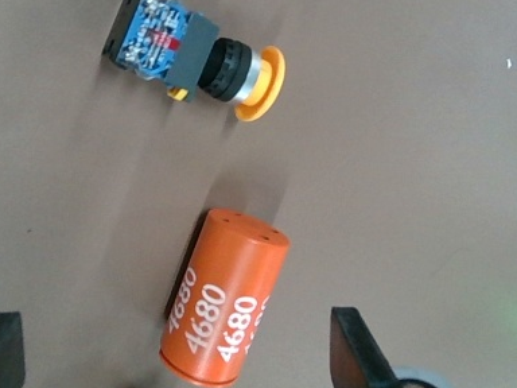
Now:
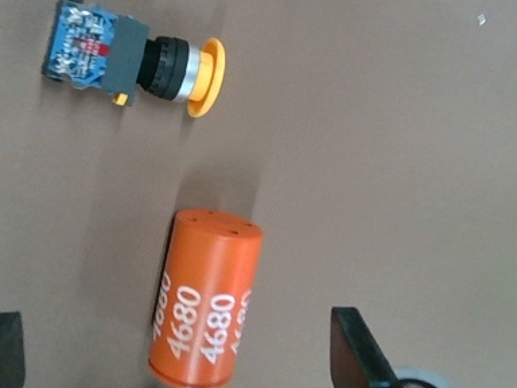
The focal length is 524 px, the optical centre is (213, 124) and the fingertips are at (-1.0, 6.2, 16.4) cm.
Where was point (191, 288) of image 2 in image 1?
[217, 287]
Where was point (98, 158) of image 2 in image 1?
[142, 147]
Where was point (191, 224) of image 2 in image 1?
[224, 224]
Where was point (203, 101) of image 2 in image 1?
[257, 108]
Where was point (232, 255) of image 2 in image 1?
[259, 259]
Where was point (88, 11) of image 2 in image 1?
[164, 3]
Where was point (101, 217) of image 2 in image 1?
[134, 205]
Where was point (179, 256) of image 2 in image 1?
[208, 254]
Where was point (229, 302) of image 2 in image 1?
[251, 305]
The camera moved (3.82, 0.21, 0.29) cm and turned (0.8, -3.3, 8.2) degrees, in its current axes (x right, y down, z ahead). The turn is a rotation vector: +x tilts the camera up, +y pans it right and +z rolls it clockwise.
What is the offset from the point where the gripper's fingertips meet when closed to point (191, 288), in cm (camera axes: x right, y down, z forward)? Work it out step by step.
Match in image 1: (217, 287)
Lens distortion: small
With the camera's turn undone = (217, 287) rotated by (-0.8, 3.3, -8.2) degrees = (271, 291)
Disparity in x = 271 - 191 = 80 px
Pixels from centre = 271 - 213 = 58 px
Depth = (focal length × move right - pixels from centre × move ahead) / disparity = (524 × 3.82 - 58 × 0.29) / 80 = (2001.68 - 16.82) / 80 = 1984.86 / 80 = 24.8 cm
Right of the camera = (x - centre x) × depth / focal length = (191 - 213) × 24.8 / 524 = -1.0 cm
Down from the camera = (y - centre y) × depth / focal length = (288 - 124) × 24.8 / 524 = 7.8 cm
Offset = (right, down, depth) - fingertips = (-1.0, 7.8, 24.8) - (-1.0, 6.2, 16.4) = (0.0, 1.6, 8.4) cm
Would the fingertips close on that exact spot? no
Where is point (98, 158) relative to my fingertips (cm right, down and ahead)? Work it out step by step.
Match in image 1: (142, 147)
Lens distortion: small
With the camera's turn undone = (142, 147) rotated by (-0.8, 3.3, -8.2) degrees = (177, 162)
Disparity in x = 177 - 98 = 79 px
Pixels from centre = 177 - 213 = -36 px
Depth = (focal length × move right - pixels from centre × move ahead) / disparity = (524 × 3.82 - (-36) × 0.29) / 79 = (2001.68 - (-10.44)) / 79 = 2012.12 / 79 = 25.5 cm
Right of the camera = (x - centre x) × depth / focal length = (98 - 213) × 25.5 / 524 = -5.6 cm
Down from the camera = (y - centre y) × depth / focal length = (158 - 124) × 25.5 / 524 = 1.7 cm
Offset = (right, down, depth) - fingertips = (-5.6, 1.7, 25.5) - (-1.0, 6.2, 16.4) = (-4.6, -4.5, 9.1) cm
Would the fingertips close on that exact spot? no
